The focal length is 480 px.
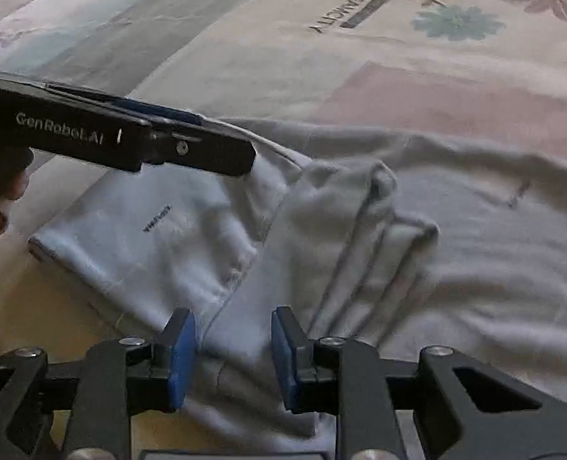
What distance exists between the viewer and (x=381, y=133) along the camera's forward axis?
0.750 feet

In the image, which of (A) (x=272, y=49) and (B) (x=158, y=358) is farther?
(A) (x=272, y=49)

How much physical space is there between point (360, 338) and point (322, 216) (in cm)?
5.2

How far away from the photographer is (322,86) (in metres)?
0.30

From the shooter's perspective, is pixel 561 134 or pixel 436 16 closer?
pixel 561 134

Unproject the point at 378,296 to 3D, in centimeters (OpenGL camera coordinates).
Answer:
(3.3, -2.3, -16.4)

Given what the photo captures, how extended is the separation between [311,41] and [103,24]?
343 mm

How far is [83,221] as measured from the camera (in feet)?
0.80

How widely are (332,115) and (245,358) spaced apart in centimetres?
16.3

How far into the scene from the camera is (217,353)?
163 mm

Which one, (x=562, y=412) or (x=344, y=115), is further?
(x=344, y=115)

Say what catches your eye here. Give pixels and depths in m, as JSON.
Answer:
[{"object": "garment", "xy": [542, 257], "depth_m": 0.163}]

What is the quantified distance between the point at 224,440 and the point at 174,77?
0.959 ft

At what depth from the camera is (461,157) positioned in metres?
0.20

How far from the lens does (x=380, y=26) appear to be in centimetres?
34.3

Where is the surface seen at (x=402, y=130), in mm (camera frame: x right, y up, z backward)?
(58, 47, -225)

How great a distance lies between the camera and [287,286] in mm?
172

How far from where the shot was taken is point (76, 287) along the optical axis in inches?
8.48
